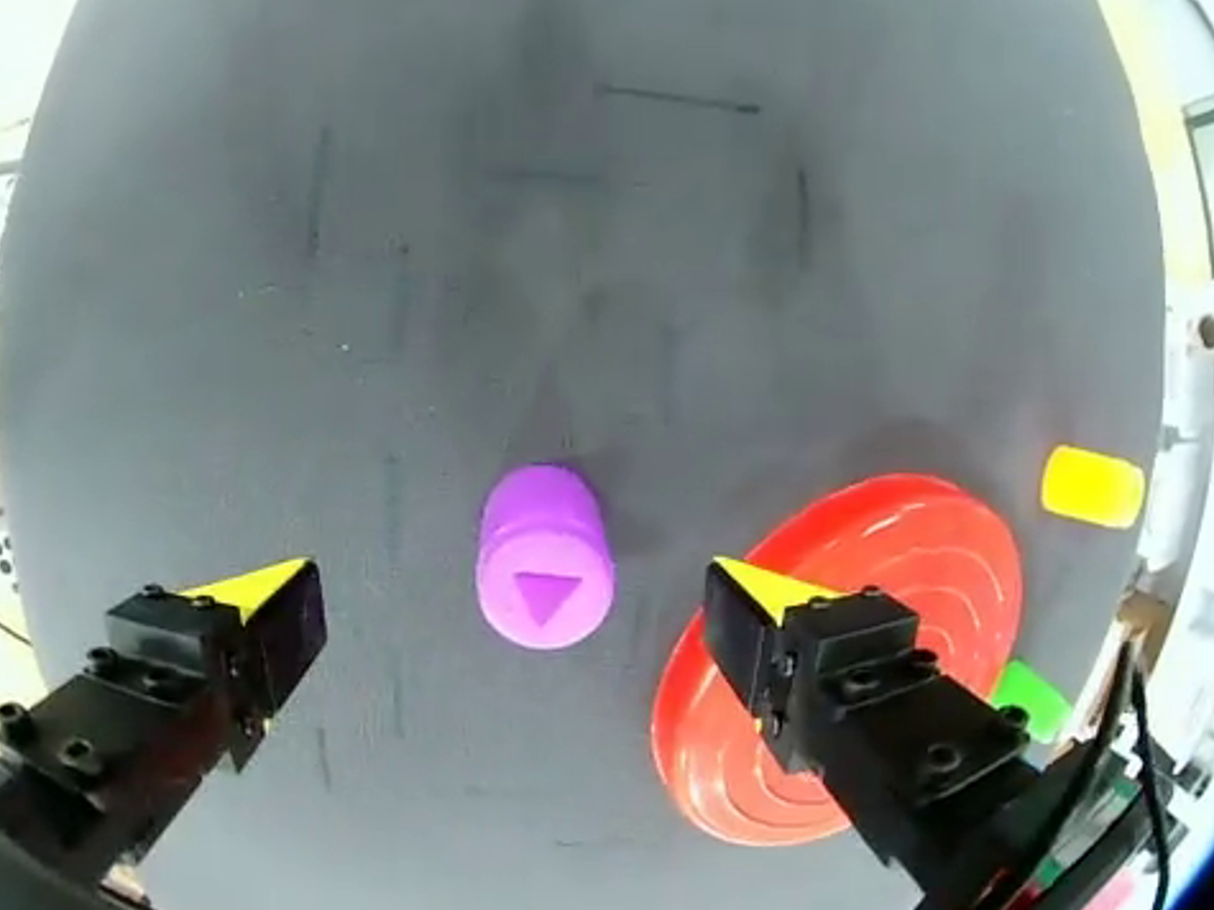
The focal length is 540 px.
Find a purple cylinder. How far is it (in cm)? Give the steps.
Location: (545, 555)
Edge pixels: (479, 557), (609, 557)
Apparent size = 609 - 479 = 130 px
True size ≈ 2.7 cm
Depth = focal length · true size / apparent size = 540 · 2.7 / 130 = 11.2 cm
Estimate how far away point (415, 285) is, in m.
0.16
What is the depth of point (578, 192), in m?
0.15
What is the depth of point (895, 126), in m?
0.15
